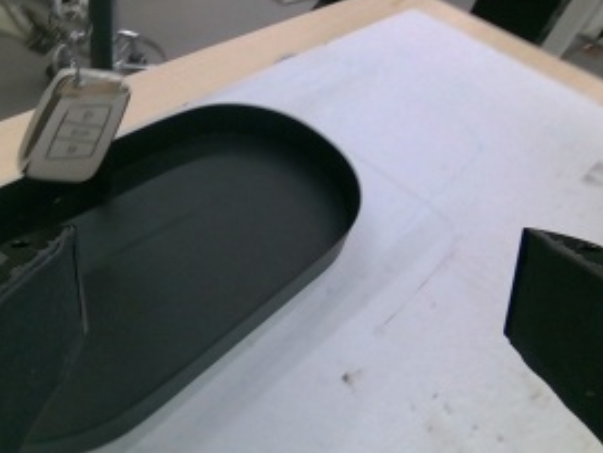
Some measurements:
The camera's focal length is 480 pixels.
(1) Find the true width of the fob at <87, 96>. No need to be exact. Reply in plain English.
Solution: The real width of the fob at <87, 96> is roughly 4 cm.
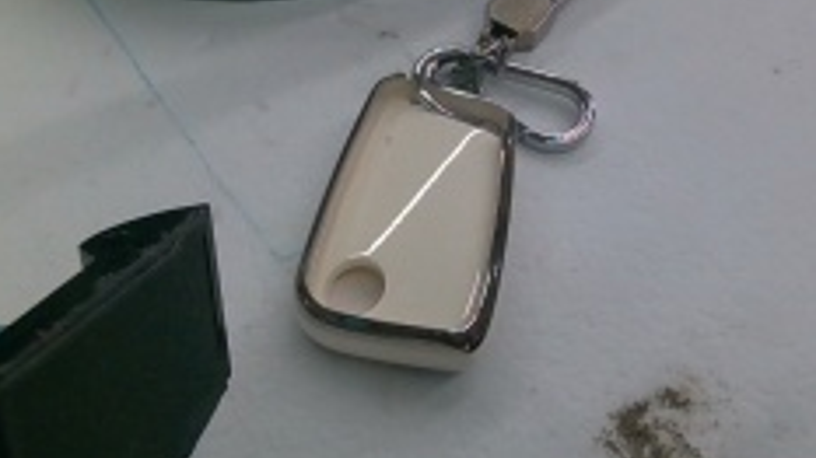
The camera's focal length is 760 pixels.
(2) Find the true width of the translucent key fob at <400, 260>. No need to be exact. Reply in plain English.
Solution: The real width of the translucent key fob at <400, 260> is roughly 4 cm.
